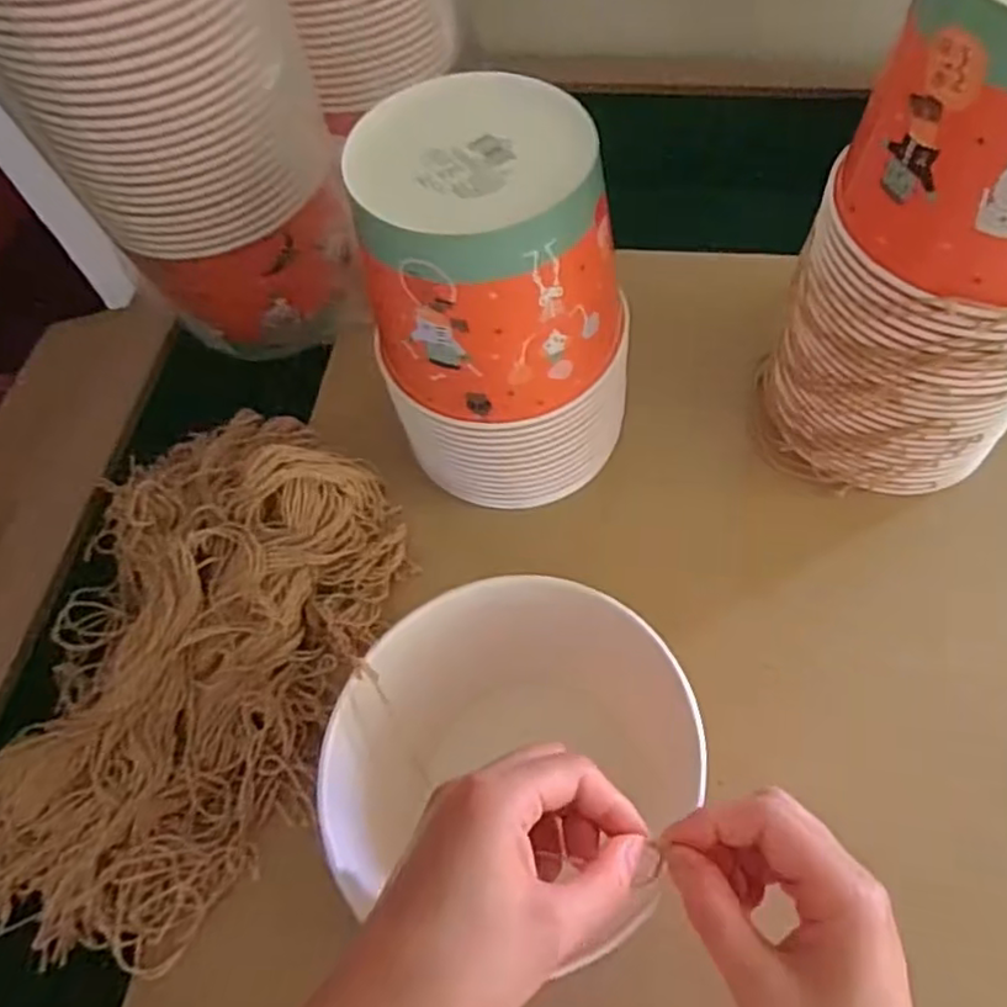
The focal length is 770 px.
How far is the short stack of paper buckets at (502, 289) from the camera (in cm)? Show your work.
Endpoints: (456, 74), (531, 509)
True size ≈ 27.1 cm
Size in the image = √((531 - 456)² + (509 - 74)²) = 441 px
Depth = focal length · true size / size in the image = 770 · 27.1 / 441 = 47.3 cm
